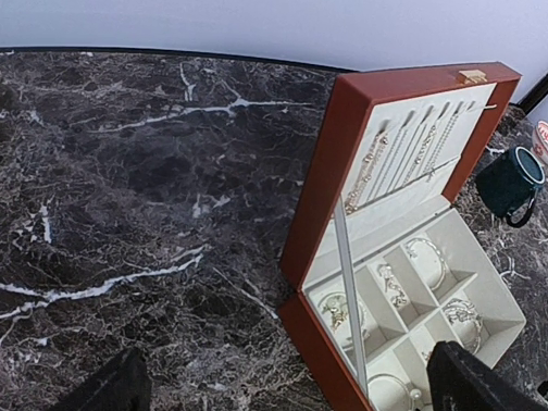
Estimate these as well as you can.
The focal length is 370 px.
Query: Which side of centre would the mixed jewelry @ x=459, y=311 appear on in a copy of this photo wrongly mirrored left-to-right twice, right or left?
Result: right
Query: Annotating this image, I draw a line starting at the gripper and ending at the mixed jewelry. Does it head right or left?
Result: right
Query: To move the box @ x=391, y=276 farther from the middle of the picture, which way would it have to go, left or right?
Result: right
